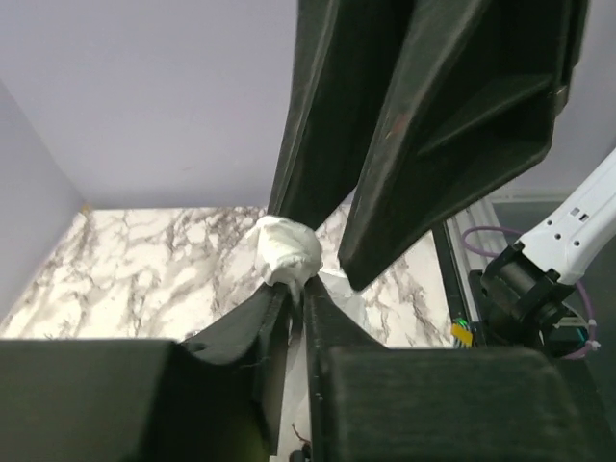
What is the depth value of the spot at [138, 35]? Use centimeters. A rough figure will do.
=> ~56 centimeters
How much more depth does the spot at [192, 194] have than the spot at [311, 110]? Use centimeters. A rough figure will do.
=> ~67 centimeters
Is the spot at [401, 345] nearer to the point the photo was taken from than the spot at [495, 236]?
=> yes
From this vantage point, how far off is the spot at [380, 120]? Use centimeters. A rough figure will do.
=> ~9 centimeters
